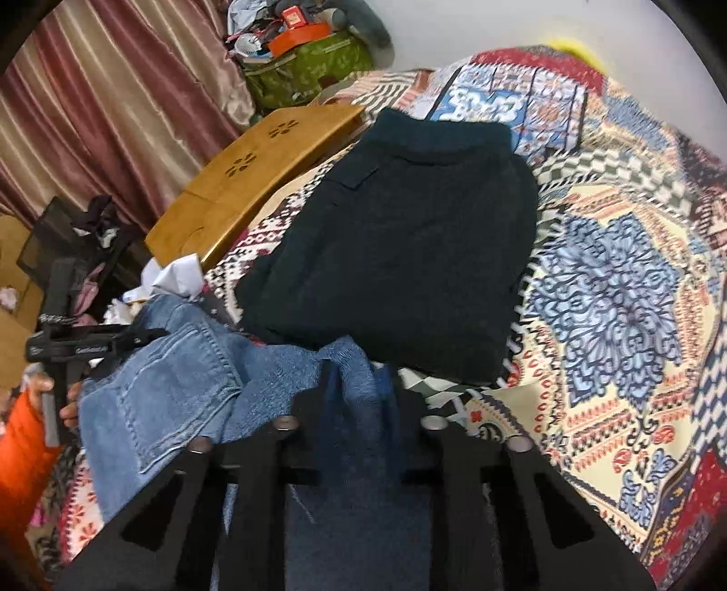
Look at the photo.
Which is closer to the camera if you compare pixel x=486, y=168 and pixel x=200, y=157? Pixel x=486, y=168.
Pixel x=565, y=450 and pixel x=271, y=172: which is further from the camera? Pixel x=271, y=172.
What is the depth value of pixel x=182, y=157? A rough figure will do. 1102 mm.
